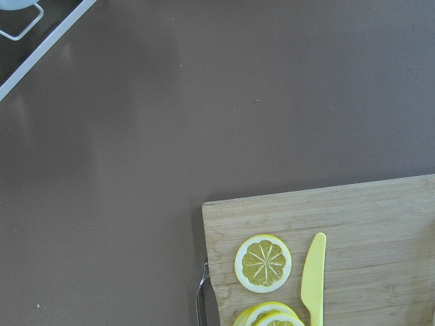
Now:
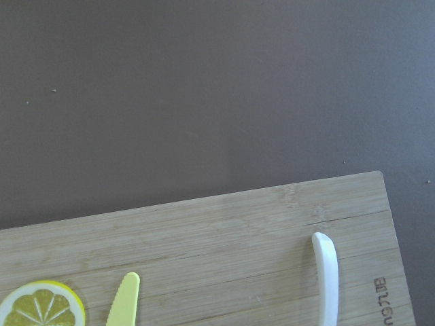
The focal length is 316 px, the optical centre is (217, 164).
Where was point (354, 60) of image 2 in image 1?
out of view
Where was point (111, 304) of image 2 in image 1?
[307, 252]
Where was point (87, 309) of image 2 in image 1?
[291, 254]
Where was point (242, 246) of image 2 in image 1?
[395, 219]
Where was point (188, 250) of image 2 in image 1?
[358, 219]
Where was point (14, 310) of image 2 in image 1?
[248, 252]
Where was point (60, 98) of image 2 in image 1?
[261, 106]
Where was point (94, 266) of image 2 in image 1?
[295, 227]
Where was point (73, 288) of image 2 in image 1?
[282, 240]
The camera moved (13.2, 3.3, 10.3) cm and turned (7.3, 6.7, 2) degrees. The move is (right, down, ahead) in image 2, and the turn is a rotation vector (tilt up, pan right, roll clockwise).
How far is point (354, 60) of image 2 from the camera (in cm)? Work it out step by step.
Same point in image 1: out of view, so can't triangulate
Depth ≈ 29.6 cm
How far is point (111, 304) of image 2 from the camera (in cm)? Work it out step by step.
Same point in image 1: (307, 252)
Lens distortion: small
Without the rotation = (307, 252) rotated by (-7.3, -6.7, -2) degrees = (275, 291)
Parallax in x = 275 − 111 = 164 px
Pixels from centre = 275 − 217 = 58 px
Depth = (focal length × move right − pixels from centre × move ahead) ÷ parallax = (316 × 13.2 − 58 × 10.3) ÷ 164 = (4171.2 − 597.4) ÷ 164 = 3573.8 ÷ 164 = 21.8 cm
